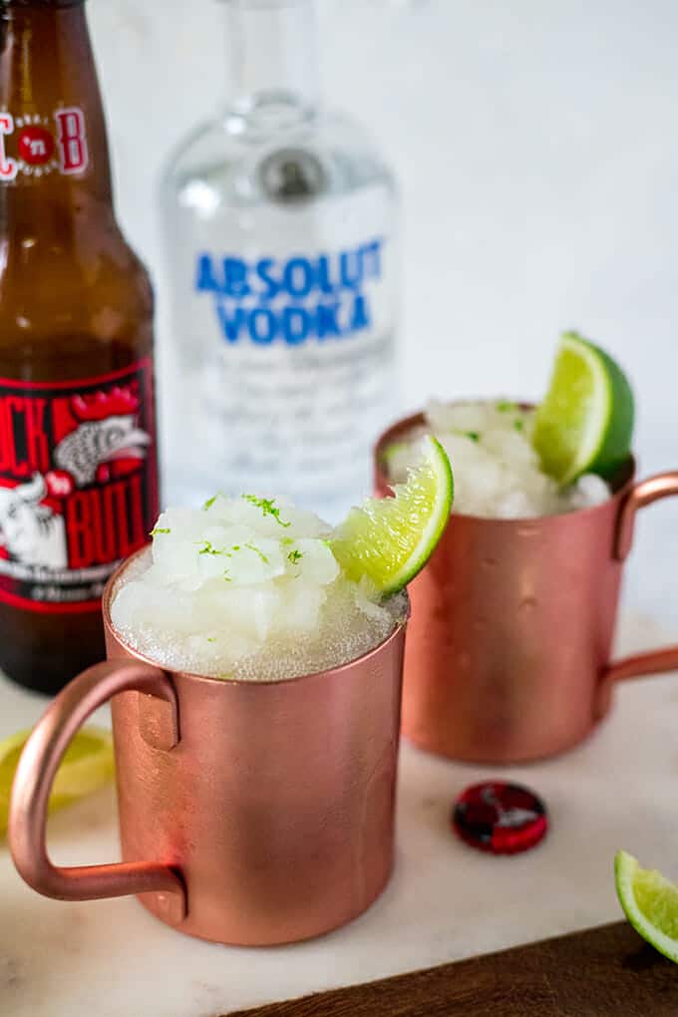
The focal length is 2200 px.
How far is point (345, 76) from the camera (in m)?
0.990
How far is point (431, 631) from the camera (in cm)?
69.9
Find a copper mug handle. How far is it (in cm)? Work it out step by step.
Pixel: (46, 771)
Opposite edges: (83, 899), (91, 667)
Apparent size = √((91 − 83)² + (899 − 667)²) = 232 px
True size ≈ 6.1 cm
Depth = focal length × true size ÷ apparent size = 2200 × 6.1 ÷ 232 = 57.8 cm
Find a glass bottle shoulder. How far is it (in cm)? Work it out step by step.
Pixel: (271, 160)
Opposite edges: (166, 169), (377, 150)
Apparent size = √((377 − 166)² + (169 − 150)²) = 212 px
True size ≈ 8.7 cm
Depth = focal length × true size ÷ apparent size = 2200 × 8.7 ÷ 212 = 90.3 cm
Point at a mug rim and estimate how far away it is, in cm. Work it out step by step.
Pixel: (232, 681)
Opposite edges: (105, 623), (385, 648)
Apparent size = √((385 − 105)² + (648 − 623)²) = 281 px
True size ≈ 7.8 cm
Depth = focal length × true size ÷ apparent size = 2200 × 7.8 ÷ 281 = 61.1 cm
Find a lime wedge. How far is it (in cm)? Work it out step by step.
Pixel: (399, 525)
Opposite edges: (356, 578), (448, 459)
Apparent size = √((448 − 356)² + (578 − 459)²) = 150 px
True size ≈ 4.2 cm
Depth = focal length × true size ÷ apparent size = 2200 × 4.2 ÷ 150 = 61.6 cm
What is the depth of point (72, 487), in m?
0.723
